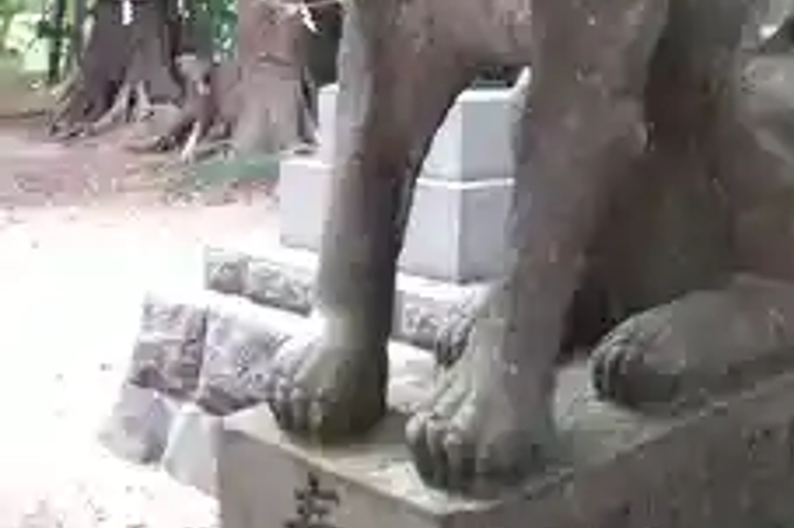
Could you estimate how far the light stone pedestal in background at (281, 281) is from the camera?
a: 338 cm b: 717 cm
a
Find the depth of the surface at (732, 183).
a: 210 cm b: 302 cm
a
please estimate depth for the surface at (750, 501)
a: 22 cm b: 212 cm c: 46 cm d: 99 cm
b
Check which of the surface at (785, 519) and the surface at (442, 508) is farther from the camera.
a: the surface at (442, 508) b: the surface at (785, 519)
b
